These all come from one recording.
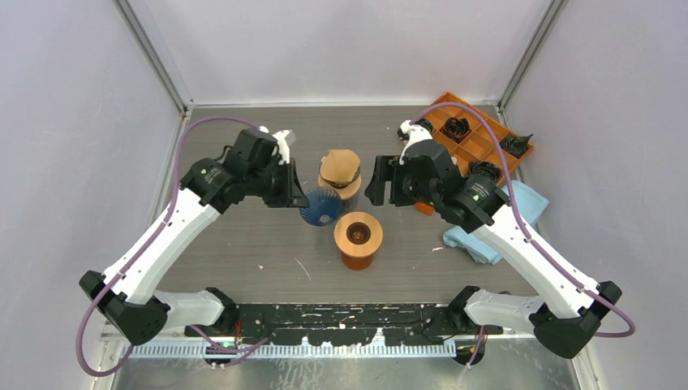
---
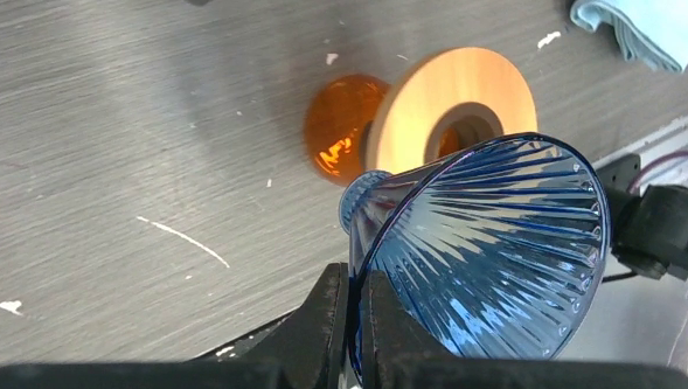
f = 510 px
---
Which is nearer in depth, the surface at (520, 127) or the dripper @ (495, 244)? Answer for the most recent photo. the dripper @ (495, 244)
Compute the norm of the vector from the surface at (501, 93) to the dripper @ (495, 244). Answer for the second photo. 5.4 inches
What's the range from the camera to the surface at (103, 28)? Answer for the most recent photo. 12.5 inches
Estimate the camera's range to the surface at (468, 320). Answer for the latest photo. 7.3 inches
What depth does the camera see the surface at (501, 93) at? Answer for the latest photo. 11.6 inches
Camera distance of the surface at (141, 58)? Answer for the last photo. 13.1 inches
